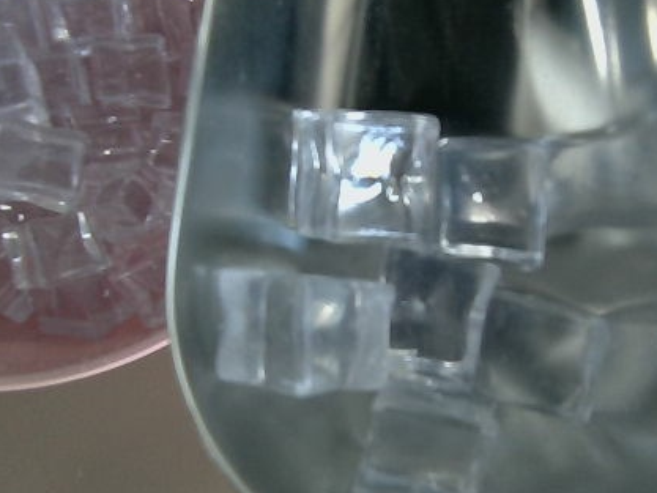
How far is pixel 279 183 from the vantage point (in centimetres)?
13.9

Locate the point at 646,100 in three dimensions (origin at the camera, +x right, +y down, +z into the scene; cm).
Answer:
(6.0, -2.8, 13.4)

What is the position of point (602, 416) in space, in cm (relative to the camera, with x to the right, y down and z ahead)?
(5.0, 3.1, 12.7)

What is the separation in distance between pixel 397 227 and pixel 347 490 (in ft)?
0.165

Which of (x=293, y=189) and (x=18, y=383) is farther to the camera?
(x=18, y=383)

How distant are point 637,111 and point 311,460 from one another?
8.8 cm

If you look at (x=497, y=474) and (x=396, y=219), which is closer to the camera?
(x=497, y=474)

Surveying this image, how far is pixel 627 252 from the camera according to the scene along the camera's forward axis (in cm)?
13.6

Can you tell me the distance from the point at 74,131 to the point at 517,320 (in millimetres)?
176

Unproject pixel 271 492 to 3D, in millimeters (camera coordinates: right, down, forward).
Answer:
(-9, 39, 116)

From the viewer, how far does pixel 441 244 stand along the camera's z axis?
0.456ft

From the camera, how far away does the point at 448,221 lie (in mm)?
139

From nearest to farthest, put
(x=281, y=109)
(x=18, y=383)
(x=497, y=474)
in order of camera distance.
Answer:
(x=497, y=474) < (x=281, y=109) < (x=18, y=383)

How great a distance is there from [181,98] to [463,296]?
6.48 inches

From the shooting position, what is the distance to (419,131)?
5.53 inches

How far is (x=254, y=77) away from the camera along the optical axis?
0.441ft

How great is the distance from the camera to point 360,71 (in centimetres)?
14.3

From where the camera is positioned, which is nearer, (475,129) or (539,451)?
(539,451)

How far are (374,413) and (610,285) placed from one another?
0.051 meters

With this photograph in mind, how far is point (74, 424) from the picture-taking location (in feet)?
0.942

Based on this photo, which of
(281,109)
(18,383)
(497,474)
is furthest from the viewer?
(18,383)

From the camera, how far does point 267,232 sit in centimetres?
13.8

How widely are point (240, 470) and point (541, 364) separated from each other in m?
0.056
